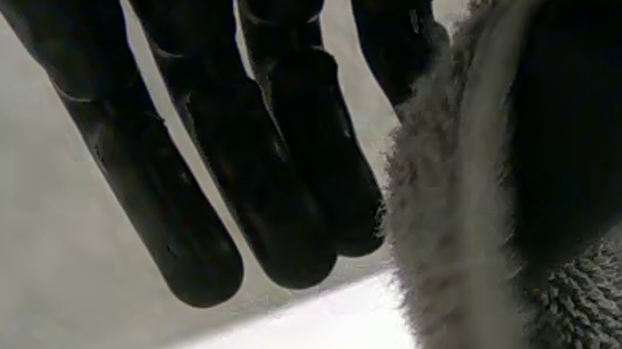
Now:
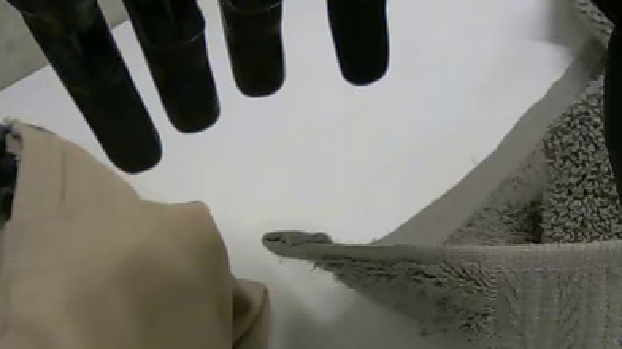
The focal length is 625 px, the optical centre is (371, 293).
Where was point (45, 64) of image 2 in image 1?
out of view
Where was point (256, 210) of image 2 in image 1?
out of view
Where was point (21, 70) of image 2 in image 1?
out of view
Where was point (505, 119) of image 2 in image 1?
out of view
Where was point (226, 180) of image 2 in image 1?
out of view
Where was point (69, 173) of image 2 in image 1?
out of view
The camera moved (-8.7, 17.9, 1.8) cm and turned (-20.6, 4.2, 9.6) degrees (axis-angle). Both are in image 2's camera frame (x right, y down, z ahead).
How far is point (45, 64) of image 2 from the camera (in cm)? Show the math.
Match in image 1: out of view, so can't triangulate
Depth ≈ 62.0 cm
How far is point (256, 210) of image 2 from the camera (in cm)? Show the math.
Match in image 1: out of view, so can't triangulate
Depth ≈ 31.8 cm
